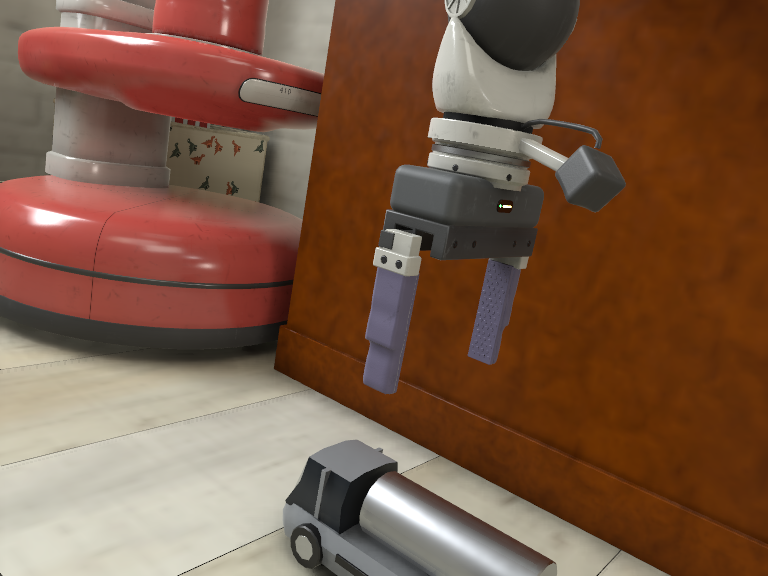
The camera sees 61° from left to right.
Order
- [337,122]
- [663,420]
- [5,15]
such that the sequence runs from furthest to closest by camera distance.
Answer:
[5,15]
[337,122]
[663,420]

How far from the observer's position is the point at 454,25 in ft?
1.224

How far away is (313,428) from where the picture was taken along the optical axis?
0.693m

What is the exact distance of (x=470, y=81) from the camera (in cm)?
36.8

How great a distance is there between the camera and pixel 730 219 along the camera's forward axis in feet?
1.649

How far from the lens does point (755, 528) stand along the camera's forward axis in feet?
1.654

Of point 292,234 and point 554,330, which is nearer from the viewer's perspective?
point 554,330

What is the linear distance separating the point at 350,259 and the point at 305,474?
32.4 centimetres

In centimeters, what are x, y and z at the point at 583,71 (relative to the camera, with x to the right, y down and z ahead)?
(17.4, -18.9, 56.8)

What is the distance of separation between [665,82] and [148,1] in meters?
0.791

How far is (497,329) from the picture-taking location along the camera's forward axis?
0.470m

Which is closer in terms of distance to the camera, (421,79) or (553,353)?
(553,353)

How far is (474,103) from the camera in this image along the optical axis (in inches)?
14.59

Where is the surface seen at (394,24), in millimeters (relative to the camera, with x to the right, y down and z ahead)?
(11, -281, 694)

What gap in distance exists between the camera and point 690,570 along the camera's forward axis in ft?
1.740

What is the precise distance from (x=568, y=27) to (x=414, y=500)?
1.026ft

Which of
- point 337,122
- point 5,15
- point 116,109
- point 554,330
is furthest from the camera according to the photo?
point 5,15

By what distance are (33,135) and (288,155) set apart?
2.029 feet

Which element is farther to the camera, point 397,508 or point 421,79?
point 421,79

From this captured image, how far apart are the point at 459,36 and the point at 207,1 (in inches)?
21.81

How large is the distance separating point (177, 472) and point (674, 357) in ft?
1.413

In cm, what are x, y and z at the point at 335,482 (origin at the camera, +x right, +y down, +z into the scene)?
(-3.4, 13.8, 46.1)

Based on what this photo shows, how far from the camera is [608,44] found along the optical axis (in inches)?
21.79
